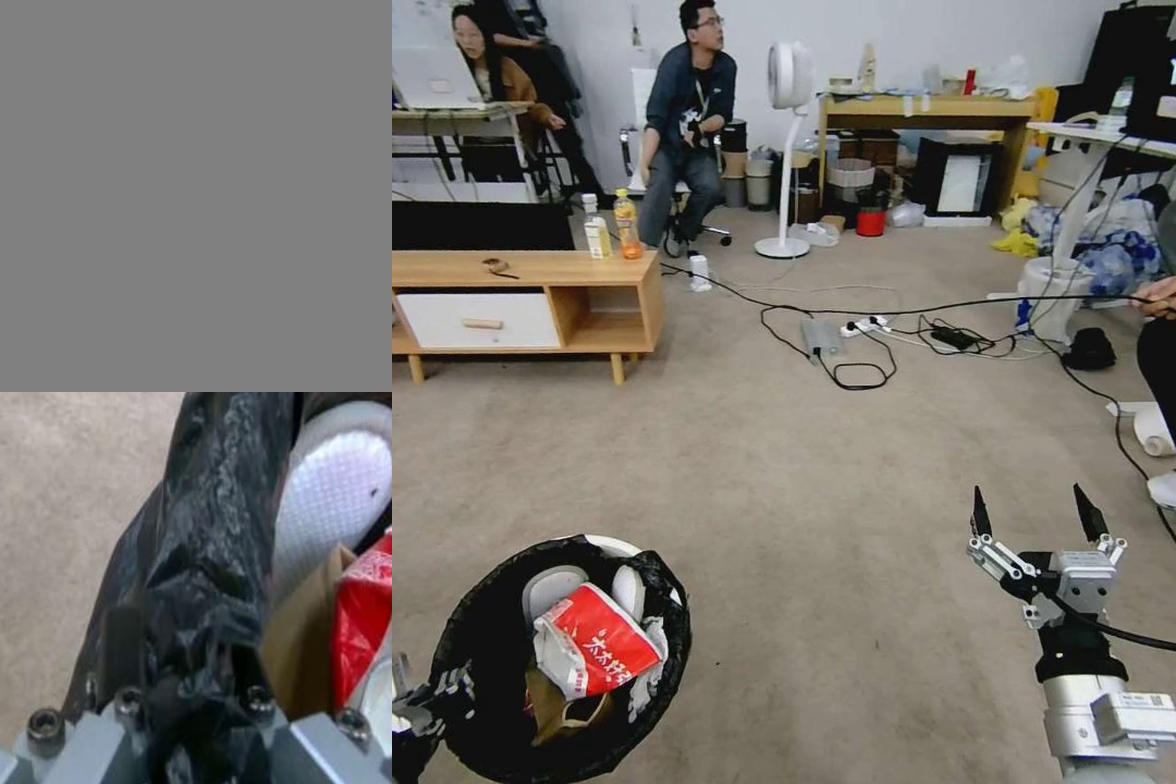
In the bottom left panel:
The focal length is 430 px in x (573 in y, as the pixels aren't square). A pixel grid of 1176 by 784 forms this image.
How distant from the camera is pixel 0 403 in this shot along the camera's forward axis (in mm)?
633

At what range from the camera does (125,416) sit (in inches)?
29.11

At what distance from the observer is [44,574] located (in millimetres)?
532

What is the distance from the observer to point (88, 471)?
0.65 metres

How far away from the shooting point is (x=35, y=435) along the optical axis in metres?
0.63

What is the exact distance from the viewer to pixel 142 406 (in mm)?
771

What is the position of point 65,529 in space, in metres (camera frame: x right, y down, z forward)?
(-0.180, -0.061, 0.578)

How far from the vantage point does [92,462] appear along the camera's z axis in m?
0.66

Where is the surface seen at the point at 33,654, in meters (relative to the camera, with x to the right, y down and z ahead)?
(-0.189, 0.058, 0.479)

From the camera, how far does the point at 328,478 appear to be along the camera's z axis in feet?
0.63

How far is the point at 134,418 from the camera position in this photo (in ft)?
2.45
